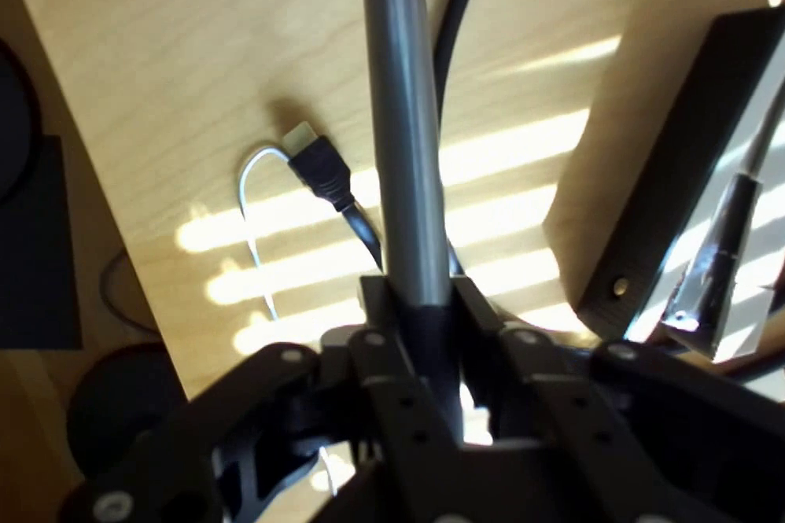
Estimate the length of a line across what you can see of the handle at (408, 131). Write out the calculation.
True size ~ 1.6 cm
Edges: (374, 134), (437, 129)
Size in pixels = sqrt((437 - 374)**2 + (134 - 129)**2) = 63 px
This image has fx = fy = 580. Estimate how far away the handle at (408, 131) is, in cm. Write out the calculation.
Distance = focal length * true size / size in pixels = 580 * 1.6 / 63 = 14.7 cm
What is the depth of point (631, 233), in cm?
25.1
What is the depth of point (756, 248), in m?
0.236
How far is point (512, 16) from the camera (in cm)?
24.0
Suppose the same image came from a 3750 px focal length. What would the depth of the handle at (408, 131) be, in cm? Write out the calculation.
Distance = focal length * true size / size in pixels = 3750 * 1.6 / 63 = 95.2 cm
